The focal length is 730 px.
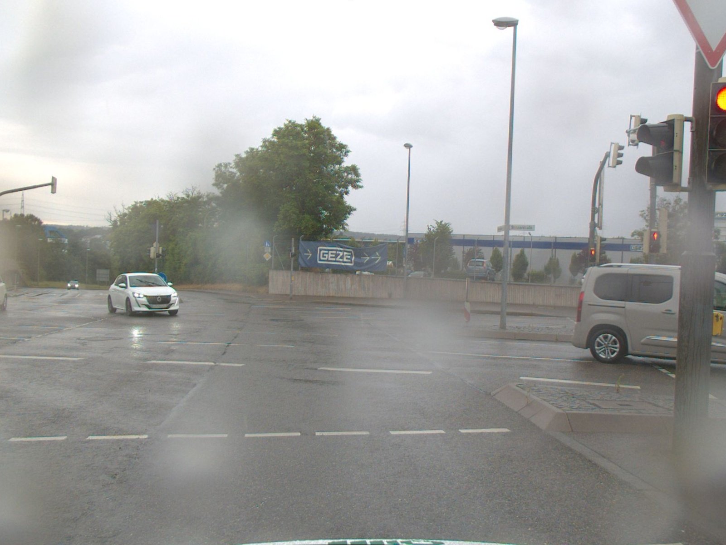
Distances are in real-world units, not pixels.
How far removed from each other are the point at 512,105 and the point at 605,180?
1438 centimetres

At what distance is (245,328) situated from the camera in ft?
65.4

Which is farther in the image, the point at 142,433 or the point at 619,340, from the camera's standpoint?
the point at 619,340

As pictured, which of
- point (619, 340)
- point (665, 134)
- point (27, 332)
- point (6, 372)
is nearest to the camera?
point (665, 134)

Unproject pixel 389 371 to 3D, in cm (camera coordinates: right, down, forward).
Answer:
(41, 147, 1143)

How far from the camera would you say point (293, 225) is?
157 feet

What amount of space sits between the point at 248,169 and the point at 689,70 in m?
47.4

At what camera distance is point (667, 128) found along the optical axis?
635cm

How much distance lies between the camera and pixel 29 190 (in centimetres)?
4080

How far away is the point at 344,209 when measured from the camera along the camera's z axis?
159 ft

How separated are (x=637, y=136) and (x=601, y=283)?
792 centimetres

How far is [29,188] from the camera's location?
40948 millimetres

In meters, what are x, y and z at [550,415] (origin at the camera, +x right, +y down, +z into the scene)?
(1.95, 1.42, 7.70)

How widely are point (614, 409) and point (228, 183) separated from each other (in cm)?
5363

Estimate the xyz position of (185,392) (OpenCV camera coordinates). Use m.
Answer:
(-2.24, 1.44, 9.19)

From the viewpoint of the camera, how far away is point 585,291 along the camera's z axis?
14310mm

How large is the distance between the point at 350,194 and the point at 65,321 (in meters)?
31.6

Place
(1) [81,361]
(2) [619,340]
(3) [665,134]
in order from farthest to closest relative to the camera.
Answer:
(2) [619,340]
(1) [81,361]
(3) [665,134]

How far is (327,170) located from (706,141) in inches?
1784

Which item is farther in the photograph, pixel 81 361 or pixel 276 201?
pixel 276 201

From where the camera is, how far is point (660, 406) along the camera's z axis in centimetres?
802

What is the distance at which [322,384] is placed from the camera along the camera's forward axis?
993 cm

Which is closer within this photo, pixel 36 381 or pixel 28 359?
pixel 36 381
